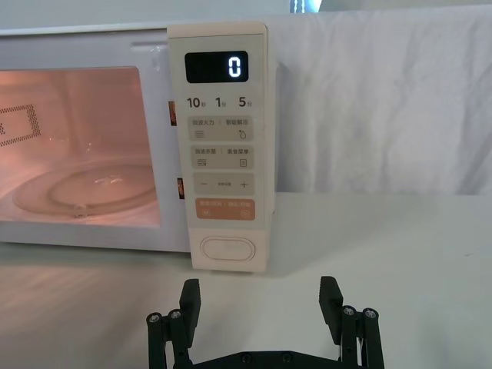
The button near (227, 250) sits 31.5 centimetres from the camera.
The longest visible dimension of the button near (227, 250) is 5.7 centimetres.
